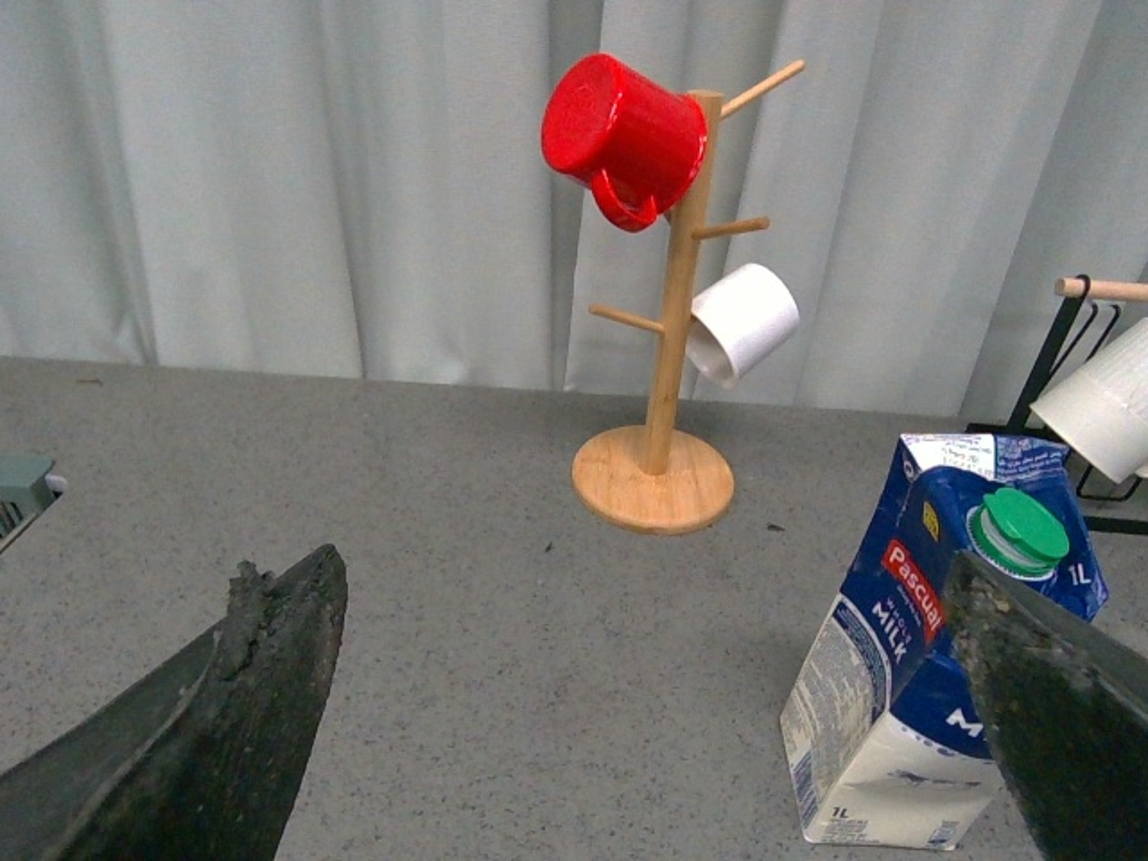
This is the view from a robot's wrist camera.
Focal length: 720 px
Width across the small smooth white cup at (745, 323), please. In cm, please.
6.2
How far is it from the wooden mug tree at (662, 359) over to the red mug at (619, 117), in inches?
7.3
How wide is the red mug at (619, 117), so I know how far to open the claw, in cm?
9.3
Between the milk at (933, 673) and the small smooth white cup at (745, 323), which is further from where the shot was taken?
small smooth white cup
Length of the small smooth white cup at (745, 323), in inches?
3.5
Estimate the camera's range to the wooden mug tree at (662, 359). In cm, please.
51.2
